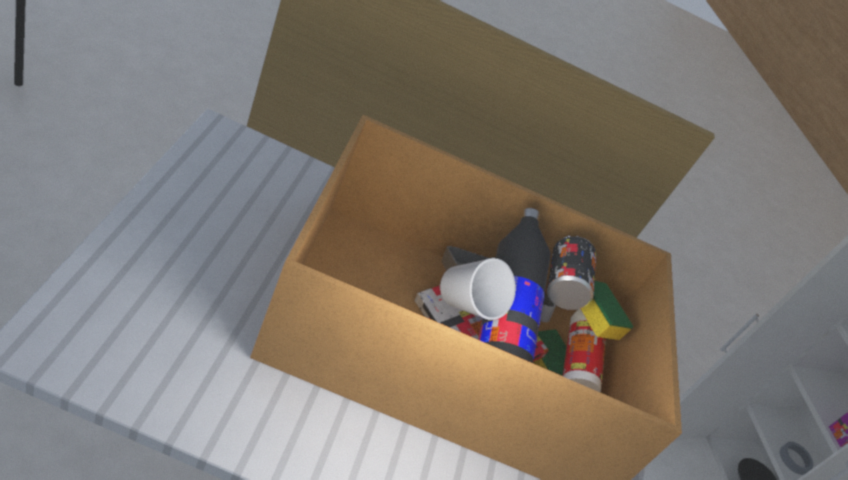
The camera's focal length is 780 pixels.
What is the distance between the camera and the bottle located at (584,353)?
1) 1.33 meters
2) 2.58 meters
1
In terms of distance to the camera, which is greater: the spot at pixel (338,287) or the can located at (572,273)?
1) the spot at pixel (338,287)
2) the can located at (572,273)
2
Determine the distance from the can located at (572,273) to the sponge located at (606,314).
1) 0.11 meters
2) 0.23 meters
1
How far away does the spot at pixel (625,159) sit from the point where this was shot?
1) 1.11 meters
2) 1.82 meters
2
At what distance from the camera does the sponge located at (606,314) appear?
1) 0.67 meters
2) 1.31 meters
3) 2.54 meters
2
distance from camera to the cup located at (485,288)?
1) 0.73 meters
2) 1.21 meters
2
